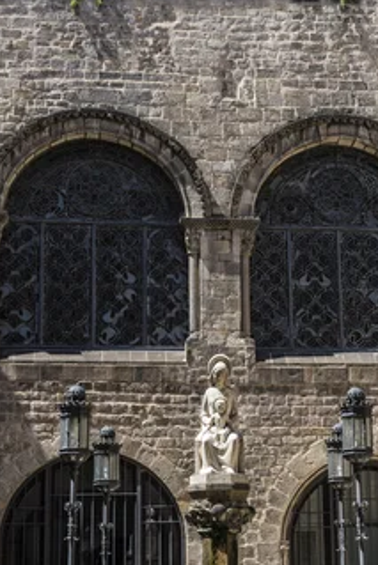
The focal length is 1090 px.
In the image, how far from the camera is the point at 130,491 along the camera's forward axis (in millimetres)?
15127

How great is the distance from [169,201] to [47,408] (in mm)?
3555

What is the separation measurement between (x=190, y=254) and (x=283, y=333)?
177 centimetres

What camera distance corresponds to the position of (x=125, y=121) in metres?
16.2

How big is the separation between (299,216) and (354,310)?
1629mm

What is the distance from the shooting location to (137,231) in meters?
16.1

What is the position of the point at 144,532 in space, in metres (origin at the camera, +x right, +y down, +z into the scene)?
(-0.61, 3.42, 14.95)

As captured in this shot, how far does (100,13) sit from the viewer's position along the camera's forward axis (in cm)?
1657

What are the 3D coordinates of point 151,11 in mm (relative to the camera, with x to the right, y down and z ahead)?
(-560, -4100, 16640)

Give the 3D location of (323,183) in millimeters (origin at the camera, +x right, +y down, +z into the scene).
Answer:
(2030, -1495, 16439)

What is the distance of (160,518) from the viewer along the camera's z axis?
15.0 meters

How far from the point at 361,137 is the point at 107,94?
382 centimetres

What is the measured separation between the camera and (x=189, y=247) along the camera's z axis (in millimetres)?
15772

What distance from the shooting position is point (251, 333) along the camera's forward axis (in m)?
15.7

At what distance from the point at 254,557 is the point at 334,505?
1.40m

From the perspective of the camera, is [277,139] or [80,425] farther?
[277,139]

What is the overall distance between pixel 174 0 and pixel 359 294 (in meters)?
5.27

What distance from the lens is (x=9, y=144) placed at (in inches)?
627

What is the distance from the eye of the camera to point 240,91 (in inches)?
645

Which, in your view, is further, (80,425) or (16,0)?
(16,0)
